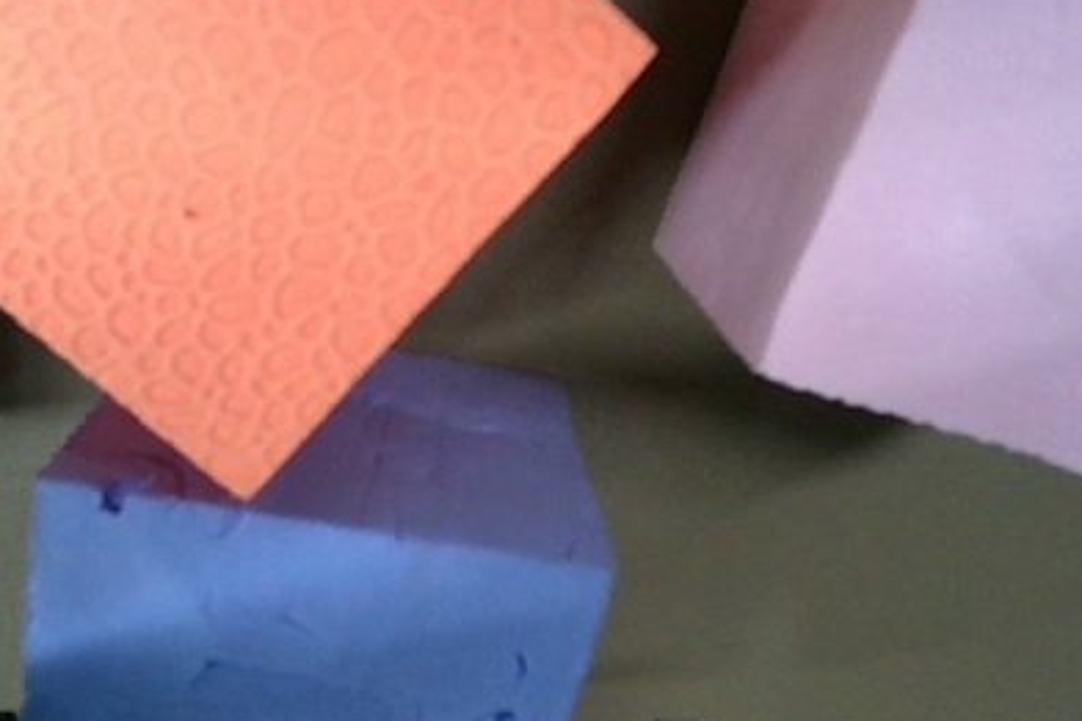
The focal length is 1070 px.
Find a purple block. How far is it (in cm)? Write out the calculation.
Location: (293, 719)
Edge pixels: (32, 599), (582, 677)
Apparent size = √((582 − 32)² + (677 − 599)²) = 556 px
True size ≈ 6.0 cm
Depth = focal length × true size ÷ apparent size = 1070 × 6.0 ÷ 556 = 11.5 cm
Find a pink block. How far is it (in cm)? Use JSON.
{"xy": [975, 205], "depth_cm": 9.2}
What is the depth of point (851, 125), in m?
0.09
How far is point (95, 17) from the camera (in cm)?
9.3
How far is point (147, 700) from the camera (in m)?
0.12
